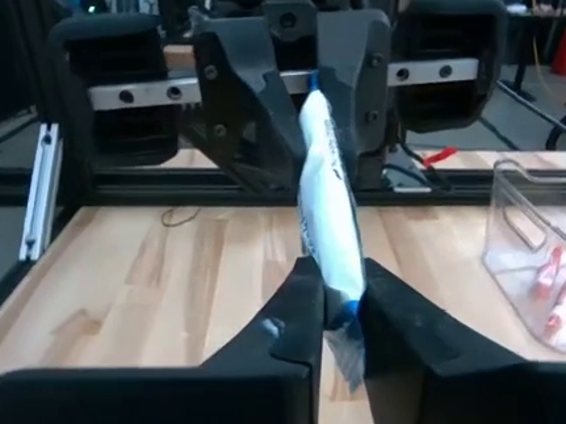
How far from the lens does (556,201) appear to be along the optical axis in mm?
551

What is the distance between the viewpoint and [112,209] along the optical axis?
53.9cm

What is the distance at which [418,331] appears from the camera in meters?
0.07

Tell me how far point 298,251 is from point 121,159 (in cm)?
28.8

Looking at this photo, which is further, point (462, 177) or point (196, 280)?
point (462, 177)

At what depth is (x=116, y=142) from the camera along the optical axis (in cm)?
20.0

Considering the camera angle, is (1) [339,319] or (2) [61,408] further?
(1) [339,319]

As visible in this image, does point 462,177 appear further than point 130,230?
Yes

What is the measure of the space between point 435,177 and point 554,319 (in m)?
0.25

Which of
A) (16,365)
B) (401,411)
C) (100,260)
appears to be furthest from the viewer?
(100,260)

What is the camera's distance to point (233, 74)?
6.10 inches

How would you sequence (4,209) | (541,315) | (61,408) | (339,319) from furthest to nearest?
(4,209) > (541,315) > (339,319) > (61,408)

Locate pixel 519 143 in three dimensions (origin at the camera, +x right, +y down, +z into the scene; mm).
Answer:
(1693, -490, 2967)

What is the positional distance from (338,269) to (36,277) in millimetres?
415

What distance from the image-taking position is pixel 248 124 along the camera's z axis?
0.564 ft

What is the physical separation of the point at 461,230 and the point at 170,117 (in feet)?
1.32

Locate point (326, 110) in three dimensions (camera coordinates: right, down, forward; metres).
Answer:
(0.013, -0.030, 0.126)

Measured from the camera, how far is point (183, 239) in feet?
1.58

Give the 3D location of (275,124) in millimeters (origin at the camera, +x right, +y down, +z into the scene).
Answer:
(-2, -27, 132)

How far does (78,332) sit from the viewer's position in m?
0.36

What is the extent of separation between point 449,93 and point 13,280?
1.378 ft

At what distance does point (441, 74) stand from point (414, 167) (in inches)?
15.59

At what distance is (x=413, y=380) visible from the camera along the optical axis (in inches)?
2.54
